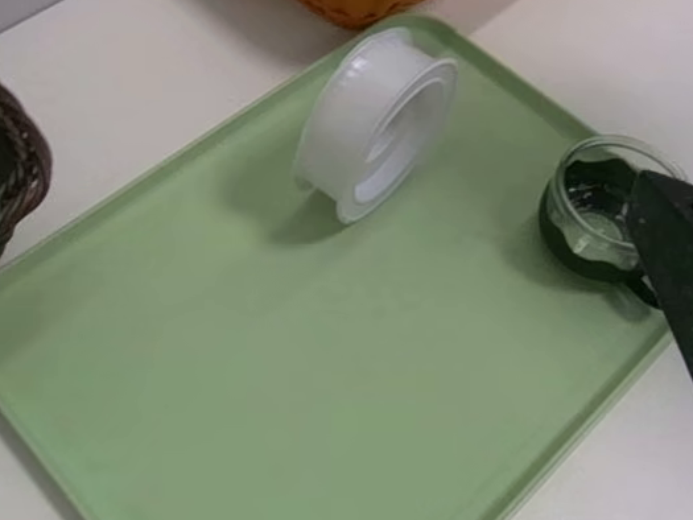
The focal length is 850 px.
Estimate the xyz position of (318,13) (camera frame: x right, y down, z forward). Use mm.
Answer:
(-21, -173, 593)

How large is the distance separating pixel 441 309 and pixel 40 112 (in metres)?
0.28

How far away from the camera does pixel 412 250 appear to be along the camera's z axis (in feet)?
1.64

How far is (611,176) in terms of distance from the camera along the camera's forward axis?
516 millimetres

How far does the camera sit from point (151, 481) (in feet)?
1.34

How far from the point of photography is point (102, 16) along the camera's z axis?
57.2 cm

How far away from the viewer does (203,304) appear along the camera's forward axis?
1.521 feet

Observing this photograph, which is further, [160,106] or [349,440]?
[160,106]

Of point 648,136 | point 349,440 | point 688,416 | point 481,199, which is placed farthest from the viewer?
point 648,136

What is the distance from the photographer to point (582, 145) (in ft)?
1.64

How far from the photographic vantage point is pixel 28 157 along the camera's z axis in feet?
1.25

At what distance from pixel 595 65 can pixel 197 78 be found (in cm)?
27.6

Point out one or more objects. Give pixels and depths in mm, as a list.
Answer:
- tray (300, 396): 444 mm

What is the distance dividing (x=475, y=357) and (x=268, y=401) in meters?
0.12

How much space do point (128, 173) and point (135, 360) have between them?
12.5cm

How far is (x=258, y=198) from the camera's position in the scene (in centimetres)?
50.6

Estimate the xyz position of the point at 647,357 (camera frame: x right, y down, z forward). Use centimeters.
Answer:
(16.0, 5.2, 48.4)

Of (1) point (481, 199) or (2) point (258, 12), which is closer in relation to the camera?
(1) point (481, 199)
